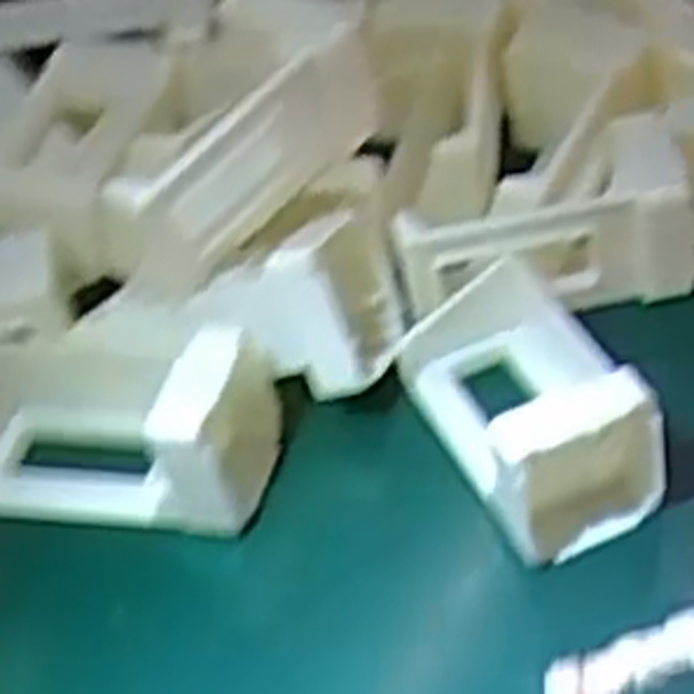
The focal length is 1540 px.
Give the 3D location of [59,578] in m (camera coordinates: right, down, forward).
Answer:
(-0.099, 0.080, 0.540)

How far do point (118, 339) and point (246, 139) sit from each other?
8.6 cm

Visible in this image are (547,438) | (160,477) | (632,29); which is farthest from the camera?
(632,29)

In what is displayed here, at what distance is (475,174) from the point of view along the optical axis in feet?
1.941

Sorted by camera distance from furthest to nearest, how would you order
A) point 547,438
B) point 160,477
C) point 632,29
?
point 632,29 > point 160,477 > point 547,438

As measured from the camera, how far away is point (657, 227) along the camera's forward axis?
567mm

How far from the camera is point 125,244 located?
589 mm

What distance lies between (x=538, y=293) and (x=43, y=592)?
207 mm

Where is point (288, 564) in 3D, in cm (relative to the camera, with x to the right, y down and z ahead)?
(-2.0, 7.5, 53.5)

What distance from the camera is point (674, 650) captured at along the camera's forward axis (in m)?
0.383

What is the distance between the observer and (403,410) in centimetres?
55.7

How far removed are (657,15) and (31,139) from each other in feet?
0.869

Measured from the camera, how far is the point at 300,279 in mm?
535

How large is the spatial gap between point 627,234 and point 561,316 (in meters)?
0.039

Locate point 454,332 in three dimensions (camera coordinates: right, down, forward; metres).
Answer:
(0.040, -0.005, 0.572)

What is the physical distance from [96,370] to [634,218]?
20.0 centimetres

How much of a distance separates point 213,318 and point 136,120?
152mm

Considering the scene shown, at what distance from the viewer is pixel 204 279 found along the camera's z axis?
0.568m

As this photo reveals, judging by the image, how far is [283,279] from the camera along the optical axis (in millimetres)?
535

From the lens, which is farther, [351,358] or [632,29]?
[632,29]

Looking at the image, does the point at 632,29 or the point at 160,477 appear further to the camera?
the point at 632,29

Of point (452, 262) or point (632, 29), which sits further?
point (632, 29)

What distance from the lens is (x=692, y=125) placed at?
0.580 metres
